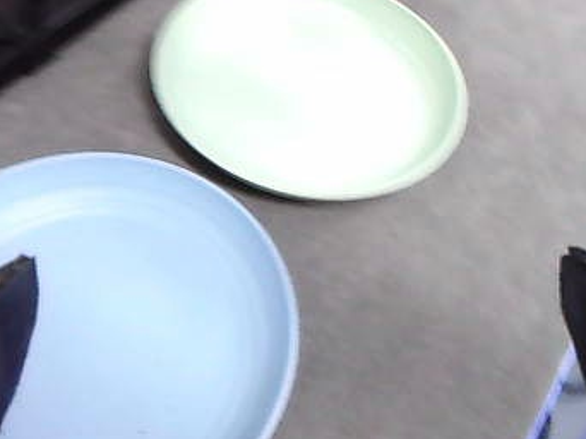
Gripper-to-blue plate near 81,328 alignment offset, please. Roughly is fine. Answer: 11 cm left and 16 cm down in the end effector's frame.
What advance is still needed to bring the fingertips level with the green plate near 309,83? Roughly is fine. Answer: Approx. 38 cm.
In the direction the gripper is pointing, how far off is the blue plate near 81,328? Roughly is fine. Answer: Around 21 cm to go.
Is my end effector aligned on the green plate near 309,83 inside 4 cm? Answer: No.
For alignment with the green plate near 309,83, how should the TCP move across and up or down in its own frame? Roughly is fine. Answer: The sideways and vertical offset from the gripper's axis to the green plate near 309,83 is 1 cm right and 9 cm down.
